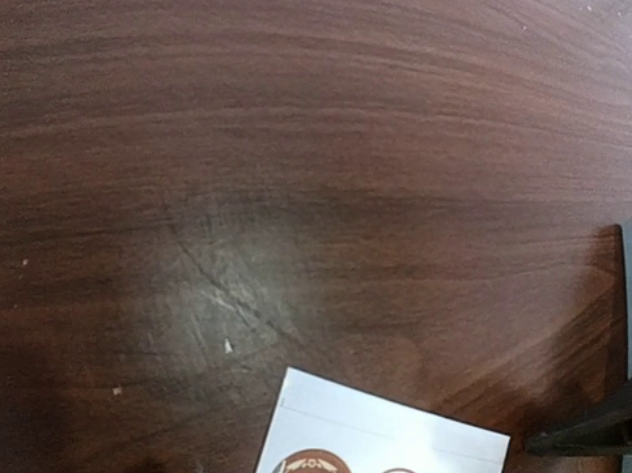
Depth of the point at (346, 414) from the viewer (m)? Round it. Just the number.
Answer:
0.15
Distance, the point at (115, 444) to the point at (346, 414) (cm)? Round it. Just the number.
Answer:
8
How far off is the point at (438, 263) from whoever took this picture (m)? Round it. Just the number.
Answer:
0.18
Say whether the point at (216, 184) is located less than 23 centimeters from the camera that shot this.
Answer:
yes
